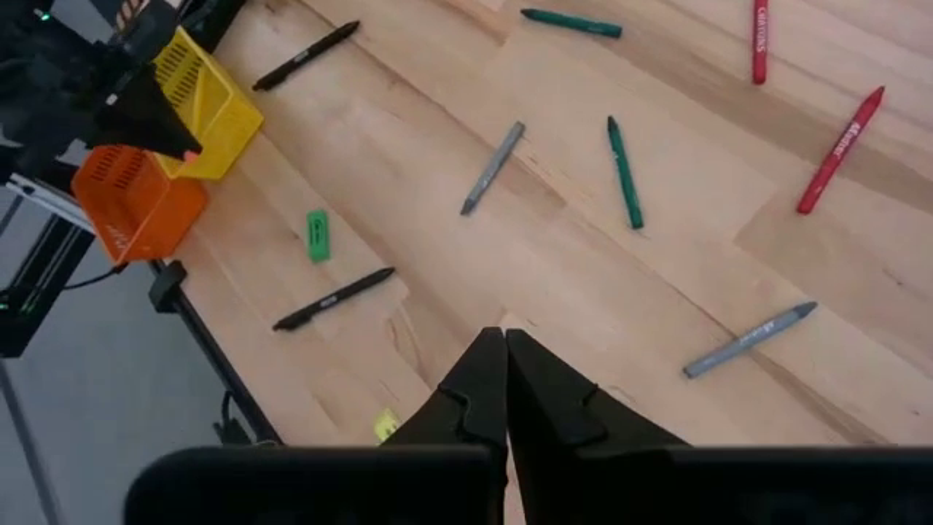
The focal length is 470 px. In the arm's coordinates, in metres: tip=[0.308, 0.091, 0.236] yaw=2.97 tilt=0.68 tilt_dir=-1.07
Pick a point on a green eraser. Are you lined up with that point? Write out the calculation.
Green eraser: pixel (317, 232)
Going straight down, the gripper lands at: (637, 342)
Offset right in the image ≈ -0.286 m
Offset up in the image ≈ 0.103 m
Image right, in the arm's axes = (cos(yaw), sin(yaw)) = (cos(2.97), sin(2.97)) = (-0.985, 0.171)
Image up, in the arm's axes = (-sin(yaw), cos(yaw)) = (-0.171, -0.985)
Move = offset right × image right + offset up × image up = -0.286 × (-0.985, 0.171) + 0.103 × (-0.171, -0.985) = (0.264, -0.150) m
New position = tip + move = (0.308, 0.091) + (0.264, -0.150) = (0.572, -0.059) m
Length of the move = √(0.264² + (-0.150)²) = 0.304 m
Lined up (within 0.02 m)? 0.304 ≥ 0.02, so no
